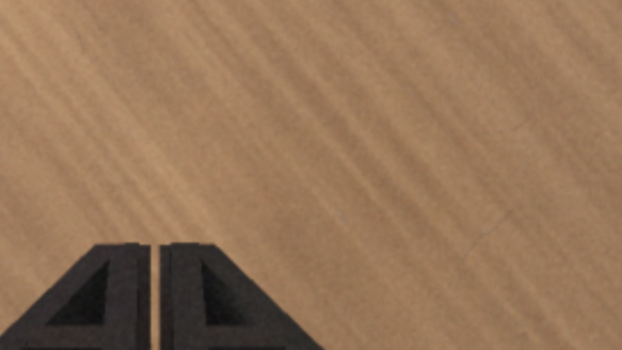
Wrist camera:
### Find the depth of the point at x=428, y=21.
22cm

### Determine whether the point at x=348, y=191 is positioned at a distance of less than 10cm from the camera. True or false?
false

### If I'm looking through this camera, how far away is the point at x=495, y=161?
23cm

### i need the depth for the point at x=200, y=5
23cm

### Kindly provide the distance between the point at x=348, y=191 and the point at x=200, y=5.
5cm

### Camera distance of the point at x=593, y=37?
22cm

